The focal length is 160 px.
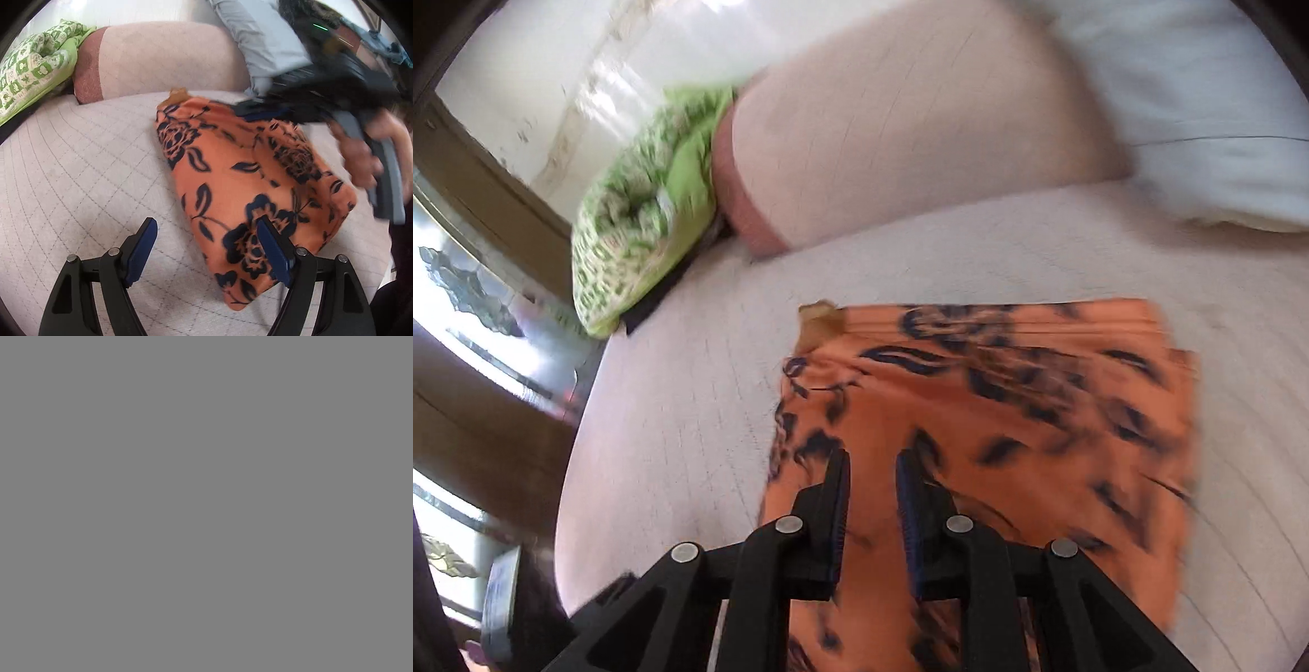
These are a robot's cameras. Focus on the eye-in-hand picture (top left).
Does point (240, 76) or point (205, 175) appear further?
point (240, 76)

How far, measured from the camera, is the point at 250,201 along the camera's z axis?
0.135 metres

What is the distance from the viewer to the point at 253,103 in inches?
6.60

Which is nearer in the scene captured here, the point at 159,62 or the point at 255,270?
the point at 255,270

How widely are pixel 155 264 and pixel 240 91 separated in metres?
0.514

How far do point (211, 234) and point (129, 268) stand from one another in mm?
75

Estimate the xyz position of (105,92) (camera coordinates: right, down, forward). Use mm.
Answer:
(-265, -221, 312)

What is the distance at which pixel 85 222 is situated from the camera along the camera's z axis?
139mm

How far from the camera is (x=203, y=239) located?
12.7 centimetres

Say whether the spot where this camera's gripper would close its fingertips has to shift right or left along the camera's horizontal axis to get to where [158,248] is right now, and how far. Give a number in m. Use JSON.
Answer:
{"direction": "left", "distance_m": 0.049}

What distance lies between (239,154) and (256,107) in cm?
6.4

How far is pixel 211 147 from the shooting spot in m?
0.164

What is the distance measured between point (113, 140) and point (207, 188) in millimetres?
187

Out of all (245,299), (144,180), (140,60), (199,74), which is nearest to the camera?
(245,299)

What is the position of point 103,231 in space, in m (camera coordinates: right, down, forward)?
(-0.113, 0.060, 0.140)

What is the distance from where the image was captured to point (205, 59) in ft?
1.172

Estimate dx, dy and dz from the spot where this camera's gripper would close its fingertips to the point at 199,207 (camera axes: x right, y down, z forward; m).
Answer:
(-0.006, -0.008, 0.008)

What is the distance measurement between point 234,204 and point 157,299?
11.8cm

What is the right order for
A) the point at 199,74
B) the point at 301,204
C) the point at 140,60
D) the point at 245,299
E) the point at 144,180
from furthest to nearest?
the point at 199,74
the point at 140,60
the point at 144,180
the point at 301,204
the point at 245,299

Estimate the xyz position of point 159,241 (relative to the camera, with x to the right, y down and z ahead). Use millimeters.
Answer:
(-48, 68, 151)

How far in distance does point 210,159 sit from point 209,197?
3.9 cm

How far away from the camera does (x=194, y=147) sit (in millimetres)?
167

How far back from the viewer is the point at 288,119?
17.1cm

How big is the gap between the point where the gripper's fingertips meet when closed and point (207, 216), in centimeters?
0.3

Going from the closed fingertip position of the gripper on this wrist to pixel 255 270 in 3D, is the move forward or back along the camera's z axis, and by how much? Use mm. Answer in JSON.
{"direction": "back", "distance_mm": 22}

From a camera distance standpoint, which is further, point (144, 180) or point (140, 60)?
point (140, 60)

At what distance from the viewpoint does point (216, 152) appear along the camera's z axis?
0.527 ft
